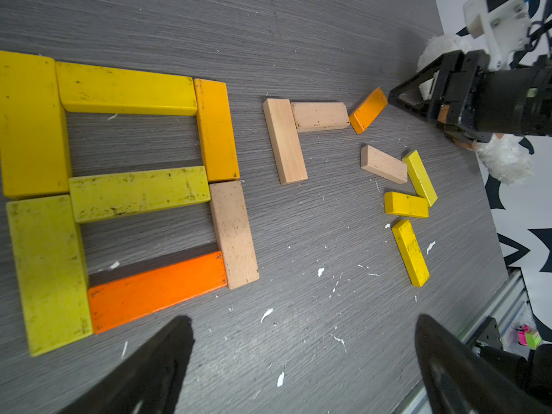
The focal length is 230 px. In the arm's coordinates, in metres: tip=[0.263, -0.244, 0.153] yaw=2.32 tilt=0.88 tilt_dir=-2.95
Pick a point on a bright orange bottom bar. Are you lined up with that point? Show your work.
Bright orange bottom bar: pixel (122, 301)
Spot straight below the gripper: (215, 293)
Error right in the picture ≈ -0.067 m
Error up in the picture ≈ 0.001 m
Picture right, in the arm's axes = (cos(yaw), sin(yaw)) = (cos(2.32), sin(2.32)) = (-0.681, 0.732)
Picture up, in the arm's axes = (-sin(yaw), cos(yaw)) = (-0.732, -0.681)
Move = error right × picture right + error up × picture up = -0.067 × (-0.681, 0.732) + 0.001 × (-0.732, -0.681) = (0.045, -0.050) m
Goal = tip + move = (0.263, -0.244) + (0.045, -0.050) = (0.308, -0.294) m
Distance to move = √(0.045² + (-0.050)²) = 0.067 m
Lined up (within 0.02 m)? 0.067 ≥ 0.02, so no
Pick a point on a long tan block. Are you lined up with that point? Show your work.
Long tan block: pixel (230, 220)
Spot straight below the gripper: (215, 293)
Error right in the picture ≈ 0.004 m
Error up in the picture ≈ 0.059 m
Picture right, in the arm's axes = (cos(yaw), sin(yaw)) = (cos(2.32), sin(2.32)) = (-0.681, 0.732)
Picture up, in the arm's axes = (-sin(yaw), cos(yaw)) = (-0.732, -0.681)
Move = error right × picture right + error up × picture up = 0.004 × (-0.681, 0.732) + 0.059 × (-0.732, -0.681) = (-0.046, -0.037) m
Goal = tip + move = (0.263, -0.244) + (-0.046, -0.037) = (0.217, -0.281) m
Distance to move = √((-0.046)² + (-0.037)²) = 0.059 m
Lined up (within 0.02 m)? 0.059 ≥ 0.02, so no
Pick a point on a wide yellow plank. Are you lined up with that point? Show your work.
Wide yellow plank: pixel (48, 253)
Spot straight below the gripper: (215, 293)
Error right in the picture ≈ -0.110 m
Error up in the picture ≈ 0.031 m
Picture right, in the arm's axes = (cos(yaw), sin(yaw)) = (cos(2.32), sin(2.32)) = (-0.681, 0.732)
Picture up, in the arm's axes = (-sin(yaw), cos(yaw)) = (-0.732, -0.681)
Move = error right × picture right + error up × picture up = -0.110 × (-0.681, 0.732) + 0.031 × (-0.732, -0.681) = (0.052, -0.102) m
Goal = tip + move = (0.263, -0.244) + (0.052, -0.102) = (0.315, -0.346) m
Distance to move = √(0.052² + (-0.102)²) = 0.114 m
Lined up (within 0.02 m)? 0.114 ≥ 0.02, so no
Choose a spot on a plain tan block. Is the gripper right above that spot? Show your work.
Plain tan block: pixel (281, 124)
Spot straight below the gripper: (215, 293)
Error right in the picture ≈ 0.053 m
Error up in the picture ≈ 0.163 m
Picture right, in the arm's axes = (cos(yaw), sin(yaw)) = (cos(2.32), sin(2.32)) = (-0.681, 0.732)
Picture up, in the arm's axes = (-sin(yaw), cos(yaw)) = (-0.732, -0.681)
Move = error right × picture right + error up × picture up = 0.053 × (-0.681, 0.732) + 0.163 × (-0.732, -0.681) = (-0.155, -0.072) m
Goal = tip + move = (0.263, -0.244) + (-0.155, -0.072) = (0.108, -0.316) m
Distance to move = √((-0.155)² + (-0.072)²) = 0.171 m
Lined up (within 0.02 m)? 0.171 ≥ 0.02, so no
